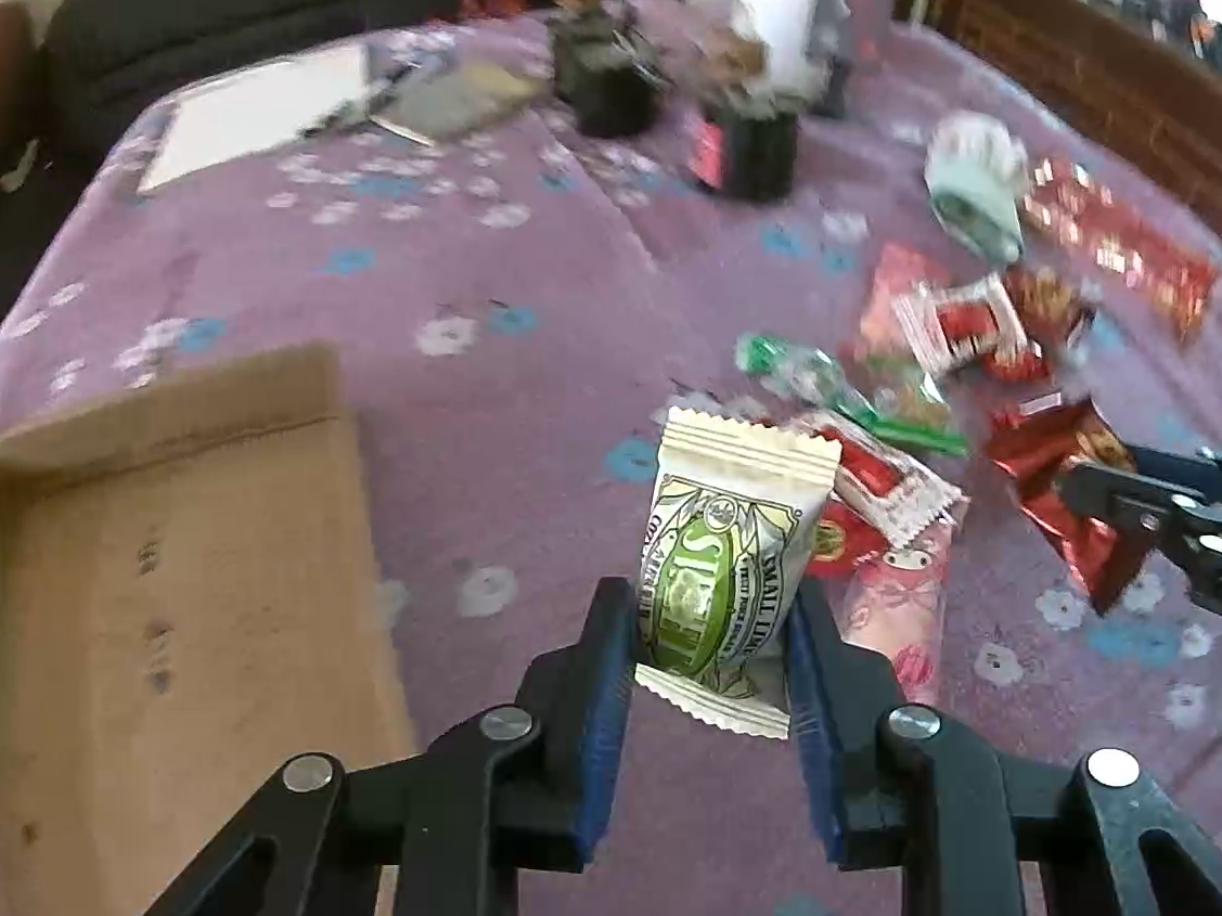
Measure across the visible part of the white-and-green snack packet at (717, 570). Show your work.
True span ≈ 2.6 cm
Edge pixels: (642, 556), (797, 586)
Span in the image = sqrt((797 - 642)^2 + (586 - 556)^2) = 158 px
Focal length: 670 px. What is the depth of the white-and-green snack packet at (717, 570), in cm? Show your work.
Depth = focal length * true span / span in the image = 670 * 2.6 / 158 = 11.0 cm
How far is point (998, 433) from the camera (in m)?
0.249
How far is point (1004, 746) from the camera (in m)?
0.189
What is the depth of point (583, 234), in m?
0.327
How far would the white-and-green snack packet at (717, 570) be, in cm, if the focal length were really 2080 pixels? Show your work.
Depth = focal length * true span / span in the image = 2080 * 2.6 / 158 = 34.2 cm
